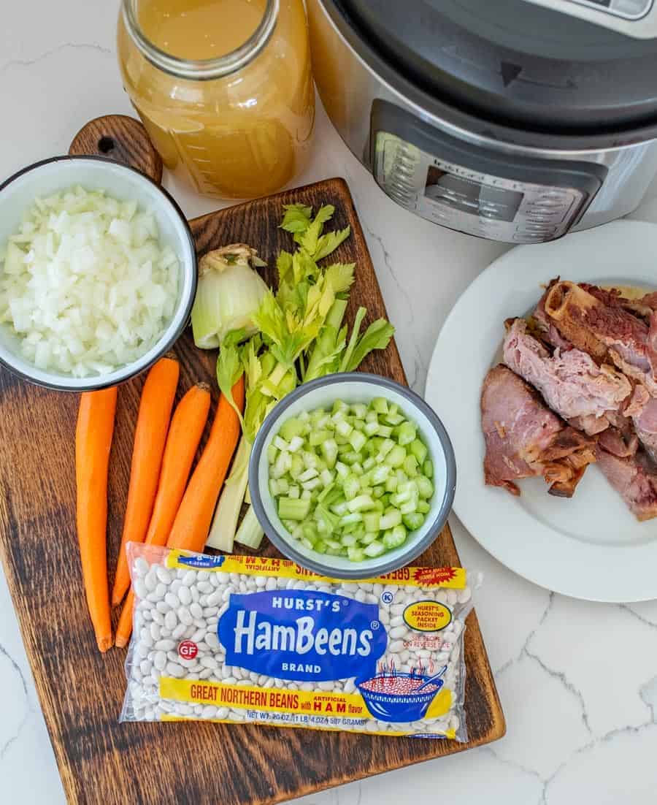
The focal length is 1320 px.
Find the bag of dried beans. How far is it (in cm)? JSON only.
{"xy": [297, 645], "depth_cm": 83.1}
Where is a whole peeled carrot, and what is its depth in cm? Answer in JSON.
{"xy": [173, 480], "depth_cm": 85.8}
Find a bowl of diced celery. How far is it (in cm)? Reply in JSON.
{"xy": [352, 475], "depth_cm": 81.0}
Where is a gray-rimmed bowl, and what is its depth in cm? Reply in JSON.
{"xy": [355, 394], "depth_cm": 82.3}
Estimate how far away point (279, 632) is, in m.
0.83
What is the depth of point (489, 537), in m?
0.86
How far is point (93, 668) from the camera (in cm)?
84.8
